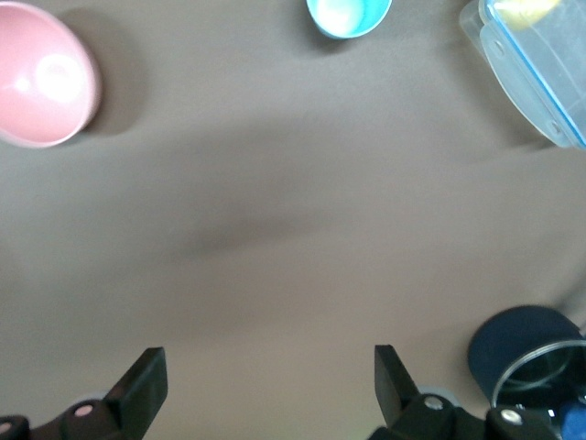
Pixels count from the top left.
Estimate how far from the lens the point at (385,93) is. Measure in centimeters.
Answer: 41.3
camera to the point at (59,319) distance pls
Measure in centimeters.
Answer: 51.8
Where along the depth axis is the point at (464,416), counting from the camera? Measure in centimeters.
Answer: 10.3
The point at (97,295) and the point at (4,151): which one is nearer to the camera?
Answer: point at (4,151)
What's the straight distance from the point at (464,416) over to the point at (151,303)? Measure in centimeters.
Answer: 48.3
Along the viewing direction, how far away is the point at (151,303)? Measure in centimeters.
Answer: 50.8
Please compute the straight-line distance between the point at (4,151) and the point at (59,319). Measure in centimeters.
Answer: 24.5
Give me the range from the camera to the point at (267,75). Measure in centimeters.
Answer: 40.8
